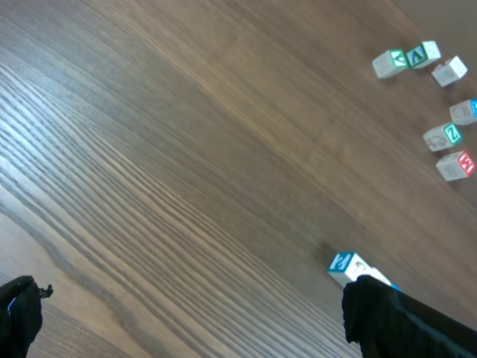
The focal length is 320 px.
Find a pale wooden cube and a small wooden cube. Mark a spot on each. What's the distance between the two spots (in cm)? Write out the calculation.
Pale wooden cube: at (447, 74), depth ≈ 51.5 cm
Small wooden cube: at (456, 165), depth ≈ 46.3 cm
Gap in the image plane ≈ 15.2 cm
Depth gap = 51.5 - 46.3 = 5.2 cm
Straight-line distance = sqrt(gap in the image plane^2 + depth gap^2) = sqrt(15.2^2 + 5.2^2) = 16.1 cm
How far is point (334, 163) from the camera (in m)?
0.423
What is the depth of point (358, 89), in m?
0.467
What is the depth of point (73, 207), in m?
0.309
